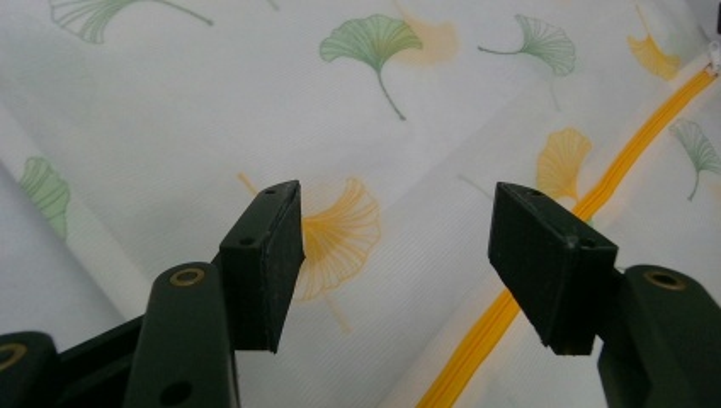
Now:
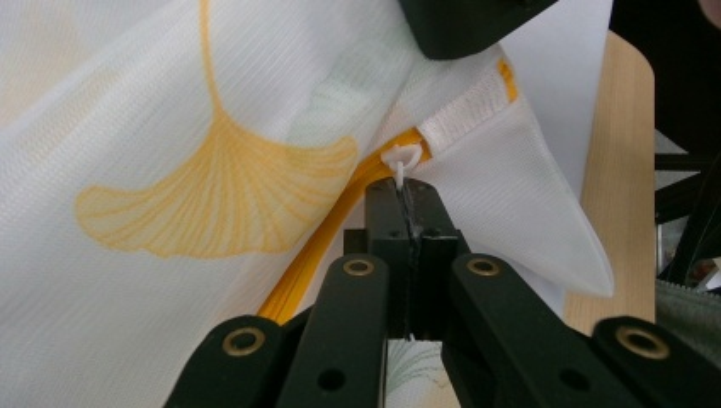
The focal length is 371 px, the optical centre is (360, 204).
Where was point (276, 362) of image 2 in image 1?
on the gripper
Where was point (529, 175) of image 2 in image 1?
out of view
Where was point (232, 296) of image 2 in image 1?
[625, 100]
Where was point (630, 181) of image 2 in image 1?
out of view
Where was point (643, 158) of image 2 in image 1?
out of view
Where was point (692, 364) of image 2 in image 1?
on the gripper
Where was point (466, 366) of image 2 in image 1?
on the gripper
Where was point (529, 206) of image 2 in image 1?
out of view
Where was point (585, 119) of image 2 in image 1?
out of view
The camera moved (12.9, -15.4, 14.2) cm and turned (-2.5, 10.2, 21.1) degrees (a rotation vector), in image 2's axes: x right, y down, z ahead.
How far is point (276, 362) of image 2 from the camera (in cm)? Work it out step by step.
In image 1: it moves with the camera, so can't triangulate
Estimated depth ≈ 5.5 cm
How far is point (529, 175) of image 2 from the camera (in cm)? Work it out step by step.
In image 1: out of view, so can't triangulate
Estimated depth ≈ 14.4 cm
